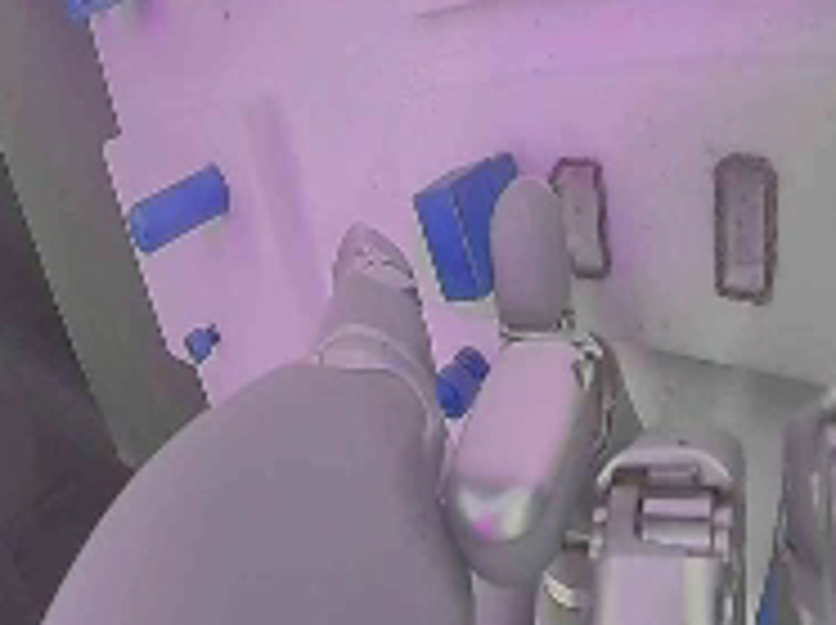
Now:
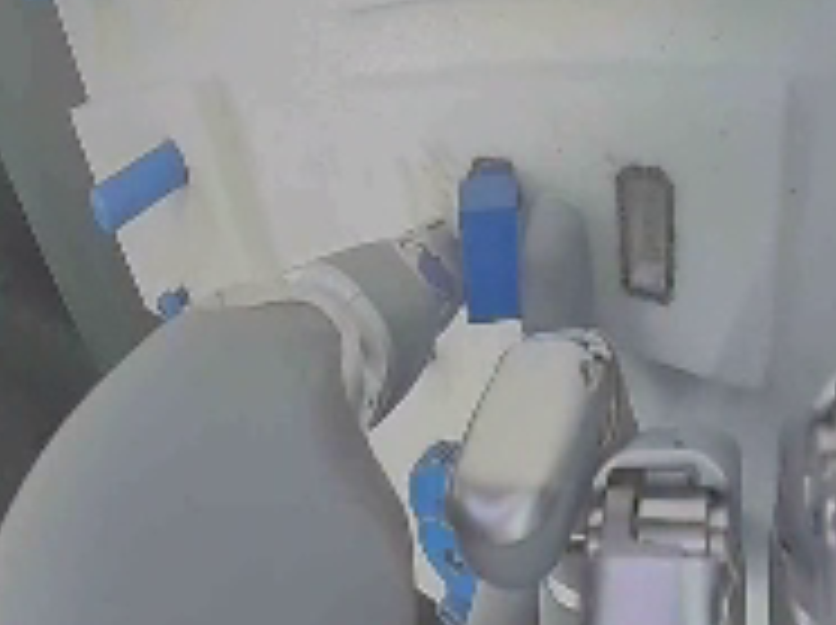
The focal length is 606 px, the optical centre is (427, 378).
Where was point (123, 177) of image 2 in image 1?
[160, 199]
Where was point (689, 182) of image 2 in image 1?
[794, 171]
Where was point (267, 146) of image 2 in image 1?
[318, 168]
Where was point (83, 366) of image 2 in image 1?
[88, 418]
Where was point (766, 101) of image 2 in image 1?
out of view
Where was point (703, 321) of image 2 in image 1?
[800, 320]
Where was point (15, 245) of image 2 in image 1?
[28, 299]
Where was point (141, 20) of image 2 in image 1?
[186, 42]
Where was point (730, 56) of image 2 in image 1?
[827, 45]
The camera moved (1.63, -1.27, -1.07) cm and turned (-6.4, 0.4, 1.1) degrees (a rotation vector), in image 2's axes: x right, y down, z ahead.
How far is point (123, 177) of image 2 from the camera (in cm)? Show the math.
In image 1: (160, 199)
Lens distortion: too large to triangulate
Depth by eye ≈ 20.6 cm
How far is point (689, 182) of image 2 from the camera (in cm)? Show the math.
In image 1: (794, 171)
Lens distortion: too large to triangulate
Depth by eye ≈ 10.3 cm
